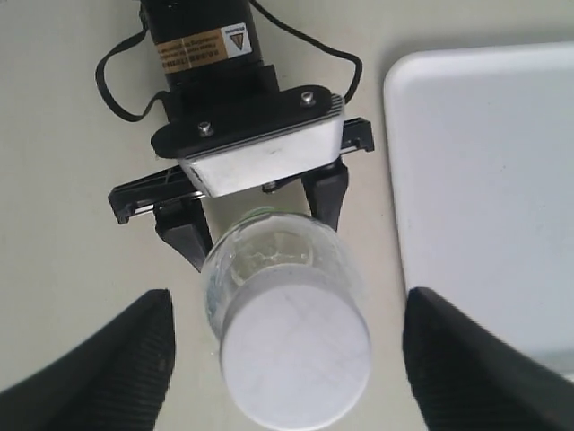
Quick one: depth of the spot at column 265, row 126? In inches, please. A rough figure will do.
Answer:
about 7 in
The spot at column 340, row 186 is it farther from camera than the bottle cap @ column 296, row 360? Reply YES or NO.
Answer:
YES
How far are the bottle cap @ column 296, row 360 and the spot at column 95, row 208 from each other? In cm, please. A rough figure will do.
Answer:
about 29 cm
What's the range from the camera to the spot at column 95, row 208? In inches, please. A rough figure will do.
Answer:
about 14 in
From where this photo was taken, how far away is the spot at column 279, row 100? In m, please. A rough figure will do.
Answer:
about 0.19 m
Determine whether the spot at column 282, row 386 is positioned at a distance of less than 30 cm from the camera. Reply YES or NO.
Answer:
YES
